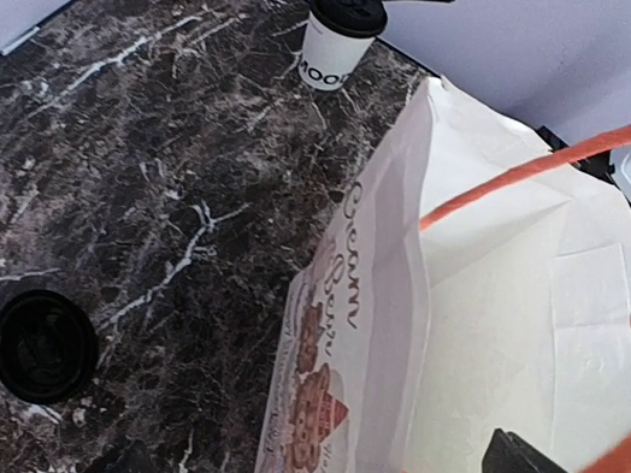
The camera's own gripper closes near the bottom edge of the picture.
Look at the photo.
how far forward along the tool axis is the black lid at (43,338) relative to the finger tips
162 mm.
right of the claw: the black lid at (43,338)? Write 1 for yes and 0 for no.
0
